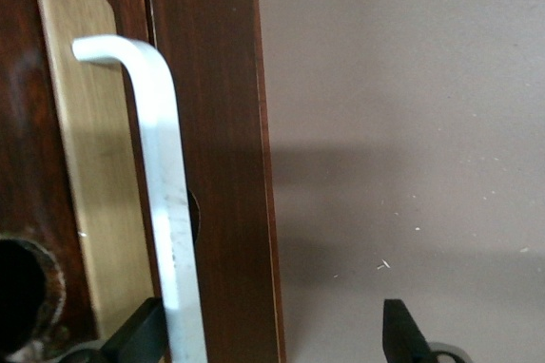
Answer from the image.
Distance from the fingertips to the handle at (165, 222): 6.8 centimetres.
